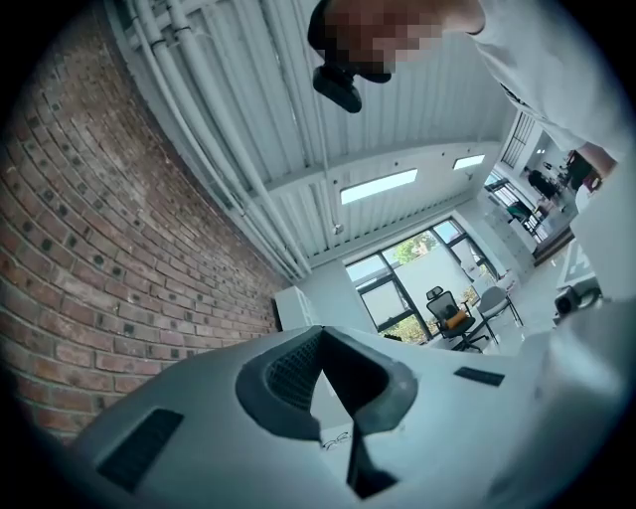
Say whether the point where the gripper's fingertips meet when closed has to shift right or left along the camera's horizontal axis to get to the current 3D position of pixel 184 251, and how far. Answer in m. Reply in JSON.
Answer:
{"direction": "left", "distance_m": 0.752}

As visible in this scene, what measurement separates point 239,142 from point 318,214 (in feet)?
5.302

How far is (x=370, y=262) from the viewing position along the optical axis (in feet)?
11.215

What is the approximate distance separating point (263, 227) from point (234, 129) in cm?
99.3

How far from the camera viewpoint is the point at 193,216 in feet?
2.690

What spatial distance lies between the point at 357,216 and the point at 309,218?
95.8 centimetres

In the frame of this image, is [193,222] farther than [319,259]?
No

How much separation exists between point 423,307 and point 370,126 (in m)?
3.320

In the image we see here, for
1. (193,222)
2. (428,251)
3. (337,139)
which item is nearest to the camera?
(193,222)

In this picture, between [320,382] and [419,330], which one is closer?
[320,382]

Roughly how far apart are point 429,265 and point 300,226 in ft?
10.145

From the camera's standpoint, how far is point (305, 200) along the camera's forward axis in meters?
2.076

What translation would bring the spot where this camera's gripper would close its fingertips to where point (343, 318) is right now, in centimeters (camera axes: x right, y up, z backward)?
(42.4, -116.8, -246.3)

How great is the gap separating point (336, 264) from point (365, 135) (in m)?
2.400

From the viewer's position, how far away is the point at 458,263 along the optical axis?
2.929 m

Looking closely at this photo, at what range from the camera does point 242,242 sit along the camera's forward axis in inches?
59.69

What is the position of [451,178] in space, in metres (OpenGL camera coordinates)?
(3.195, 1.772, -2.720)

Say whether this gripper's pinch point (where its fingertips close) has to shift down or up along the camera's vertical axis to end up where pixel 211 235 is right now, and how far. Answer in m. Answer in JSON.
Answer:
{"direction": "up", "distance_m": 0.176}

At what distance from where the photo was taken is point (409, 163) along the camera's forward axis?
206.4 centimetres

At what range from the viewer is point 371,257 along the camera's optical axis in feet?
11.417

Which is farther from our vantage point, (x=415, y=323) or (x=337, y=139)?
(x=415, y=323)

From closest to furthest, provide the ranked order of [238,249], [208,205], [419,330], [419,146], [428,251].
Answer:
[208,205] → [238,249] → [419,146] → [419,330] → [428,251]

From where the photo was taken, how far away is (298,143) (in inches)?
54.95

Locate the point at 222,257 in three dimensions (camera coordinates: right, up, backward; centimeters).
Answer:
(-74.1, -4.9, -102.6)

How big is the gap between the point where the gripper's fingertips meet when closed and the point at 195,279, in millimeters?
899

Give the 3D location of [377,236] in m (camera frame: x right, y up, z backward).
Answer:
(1.315, 0.353, -3.294)

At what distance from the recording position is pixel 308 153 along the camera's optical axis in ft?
4.993
